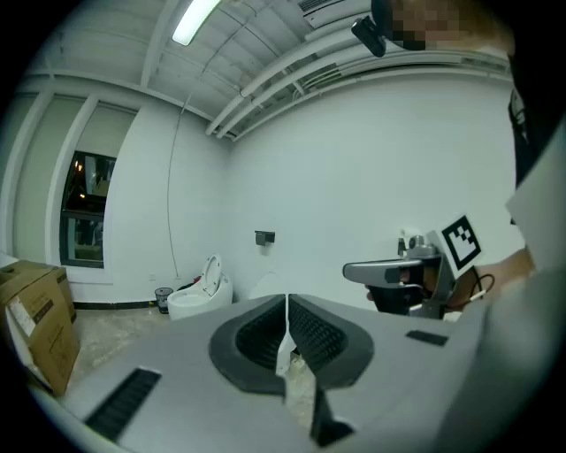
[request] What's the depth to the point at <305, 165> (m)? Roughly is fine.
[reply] The depth is 1.1m.
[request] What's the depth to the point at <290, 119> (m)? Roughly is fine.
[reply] The depth is 1.3m.
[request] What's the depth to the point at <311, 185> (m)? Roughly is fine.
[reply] The depth is 1.1m.
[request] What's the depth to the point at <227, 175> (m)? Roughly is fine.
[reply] The depth is 2.0m.
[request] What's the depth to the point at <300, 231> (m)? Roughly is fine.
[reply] The depth is 1.1m.
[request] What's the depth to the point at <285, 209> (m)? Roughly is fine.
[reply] The depth is 1.2m.
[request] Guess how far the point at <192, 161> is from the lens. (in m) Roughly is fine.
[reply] Estimated at 1.6m.
